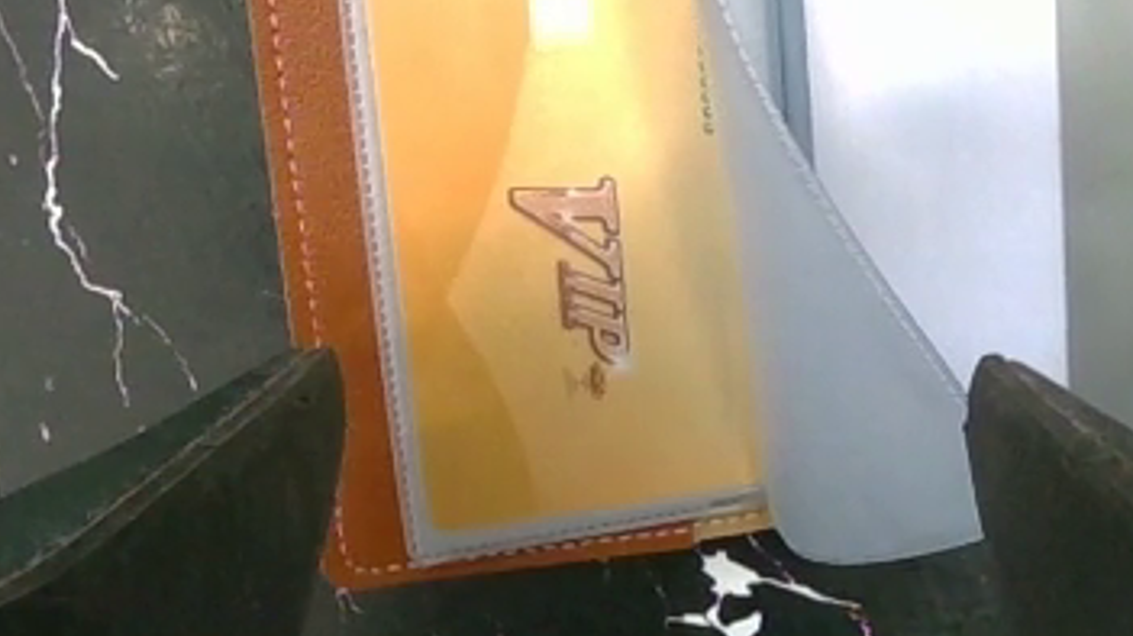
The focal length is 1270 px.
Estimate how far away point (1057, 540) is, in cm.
11.7
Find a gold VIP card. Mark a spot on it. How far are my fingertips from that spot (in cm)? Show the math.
Where the fingertips would meet: pixel (651, 391), depth ~ 14.9 cm
Gold VIP card: pixel (543, 175), depth ~ 17.6 cm
Ahead = object depth - fingertip depth = 17.6 - 14.9 = 2.7 cm
Right of the fingertips ~ -1.5 cm
Down from the fingertips ~ -2.7 cm
Total distance = sqrt(ahead**2 + right**2 + down**2) = sqrt(2.7**2 + (-1.5)**2 + (-2.7)**2) = 4.1 cm
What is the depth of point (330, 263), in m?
0.175
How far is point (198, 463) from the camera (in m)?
0.106
